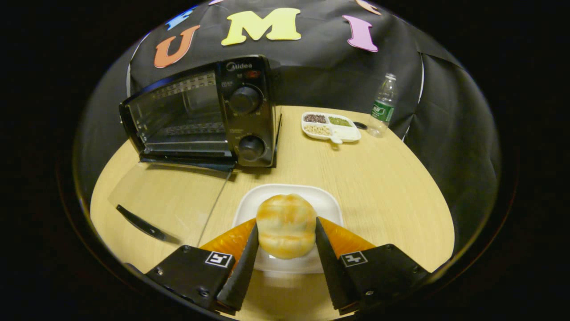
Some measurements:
The distance from the camera to the spot at (192, 129) is 27.5 centimetres.
In camera coordinates, the spot at (238, 131) has a depth of 19.7 centimetres.
Of the pair the spot at (260, 110) and the spot at (201, 195), the one farther out is the spot at (201, 195).
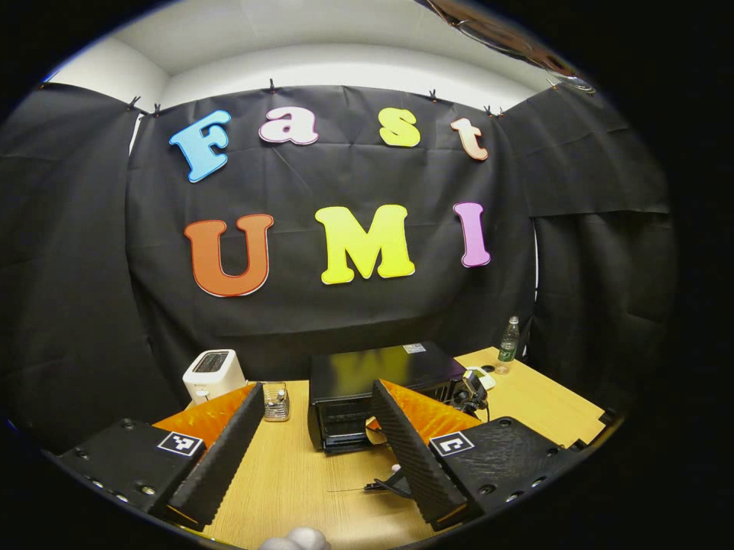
The distance from the camera to the spot at (303, 345) is 73.2 centimetres.
In camera coordinates, the spot at (436, 396) has a depth of 39.9 centimetres.
